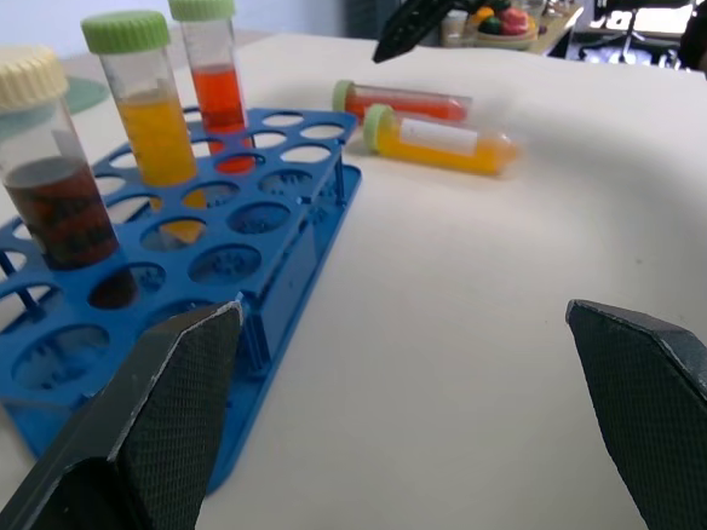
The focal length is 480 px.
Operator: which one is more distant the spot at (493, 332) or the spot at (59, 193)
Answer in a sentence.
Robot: That's the spot at (493, 332).
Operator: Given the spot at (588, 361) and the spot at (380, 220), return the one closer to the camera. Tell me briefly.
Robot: the spot at (588, 361)
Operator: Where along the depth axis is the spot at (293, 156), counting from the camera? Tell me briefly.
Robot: Depth: 336 millimetres.
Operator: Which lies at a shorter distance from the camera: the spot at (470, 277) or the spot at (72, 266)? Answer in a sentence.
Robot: It's the spot at (72, 266).
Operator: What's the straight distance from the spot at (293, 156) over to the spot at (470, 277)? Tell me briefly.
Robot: Somewhere around 160 millimetres.
